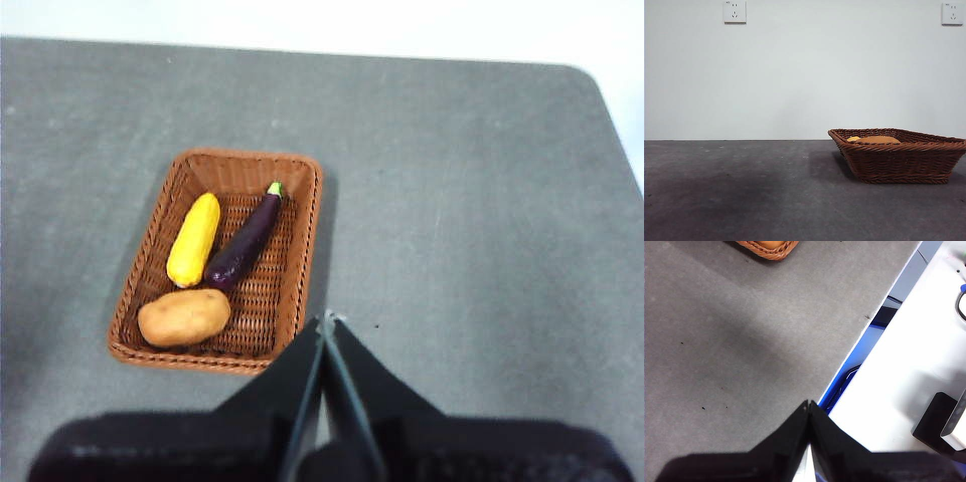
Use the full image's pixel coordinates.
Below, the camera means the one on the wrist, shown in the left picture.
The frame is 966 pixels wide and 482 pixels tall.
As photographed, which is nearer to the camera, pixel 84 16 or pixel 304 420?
pixel 304 420

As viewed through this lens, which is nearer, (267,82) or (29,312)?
(29,312)

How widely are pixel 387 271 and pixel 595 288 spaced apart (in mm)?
258

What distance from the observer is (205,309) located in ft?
1.520

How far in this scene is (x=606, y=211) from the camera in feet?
2.074

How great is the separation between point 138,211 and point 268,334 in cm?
25.3

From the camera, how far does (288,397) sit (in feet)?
0.274

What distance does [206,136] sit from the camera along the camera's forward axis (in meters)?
0.686

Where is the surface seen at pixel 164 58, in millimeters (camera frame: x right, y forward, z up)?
(-284, 783, 312)

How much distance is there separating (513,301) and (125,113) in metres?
0.622

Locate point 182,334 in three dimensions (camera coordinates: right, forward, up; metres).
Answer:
(-0.147, 0.455, -0.095)

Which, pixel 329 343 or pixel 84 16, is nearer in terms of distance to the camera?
pixel 329 343

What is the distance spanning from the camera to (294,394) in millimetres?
85

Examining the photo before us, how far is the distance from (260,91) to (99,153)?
26.3cm

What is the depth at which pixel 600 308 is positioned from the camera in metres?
0.553

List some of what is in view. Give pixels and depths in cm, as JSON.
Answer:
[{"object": "dark grey table", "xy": [463, 201], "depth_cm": 63.5}, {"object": "glossy purple eggplant", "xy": [243, 239], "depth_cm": 52.9}, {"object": "round brown potato", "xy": [184, 316], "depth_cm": 45.5}, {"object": "bumpy yellow corn cob", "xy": [194, 239], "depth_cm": 52.2}, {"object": "wicker basket", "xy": [264, 299], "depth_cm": 53.2}]

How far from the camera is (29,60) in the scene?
2.521ft

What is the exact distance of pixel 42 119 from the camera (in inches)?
27.20
